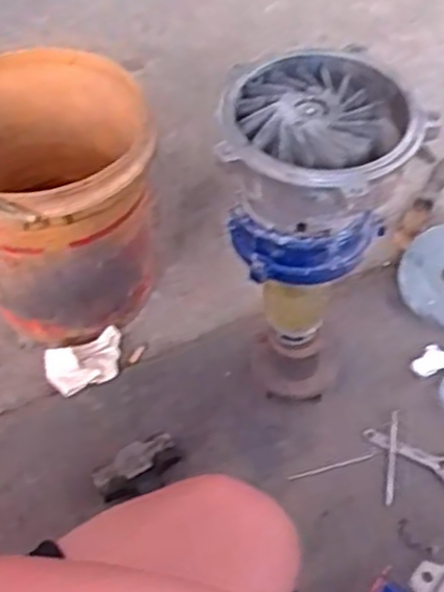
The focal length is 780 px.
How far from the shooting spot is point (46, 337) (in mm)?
1210

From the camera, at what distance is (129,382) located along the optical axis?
3.819ft

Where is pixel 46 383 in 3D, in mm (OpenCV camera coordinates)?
(-260, 130, 1165)

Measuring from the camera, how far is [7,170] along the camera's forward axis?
4.231ft

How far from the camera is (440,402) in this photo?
1.110m

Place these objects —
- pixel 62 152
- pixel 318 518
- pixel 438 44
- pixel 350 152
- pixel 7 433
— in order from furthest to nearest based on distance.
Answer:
pixel 438 44 → pixel 62 152 → pixel 7 433 → pixel 318 518 → pixel 350 152

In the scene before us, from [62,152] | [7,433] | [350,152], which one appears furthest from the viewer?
[62,152]

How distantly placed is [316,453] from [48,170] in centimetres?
65.5

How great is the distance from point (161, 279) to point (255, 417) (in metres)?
0.317

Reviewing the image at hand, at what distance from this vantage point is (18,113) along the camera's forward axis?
115.1 centimetres

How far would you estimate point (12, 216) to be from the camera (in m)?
0.947

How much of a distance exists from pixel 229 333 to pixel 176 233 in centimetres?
23.5

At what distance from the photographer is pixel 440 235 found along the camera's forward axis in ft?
3.976

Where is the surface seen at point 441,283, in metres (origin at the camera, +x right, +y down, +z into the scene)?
(0.343, -0.020, 1.198)

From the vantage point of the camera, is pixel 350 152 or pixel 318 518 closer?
pixel 350 152

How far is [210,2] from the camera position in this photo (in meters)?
1.686

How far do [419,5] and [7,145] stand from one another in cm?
104.5

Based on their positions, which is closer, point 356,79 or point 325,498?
point 356,79

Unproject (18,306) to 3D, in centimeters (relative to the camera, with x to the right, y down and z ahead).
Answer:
(-30.1, 1.5, 116.2)

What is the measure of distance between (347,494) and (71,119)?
2.211ft

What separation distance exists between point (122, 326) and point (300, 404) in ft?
1.041

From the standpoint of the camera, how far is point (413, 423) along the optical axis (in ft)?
3.594

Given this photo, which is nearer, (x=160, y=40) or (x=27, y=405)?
(x=27, y=405)
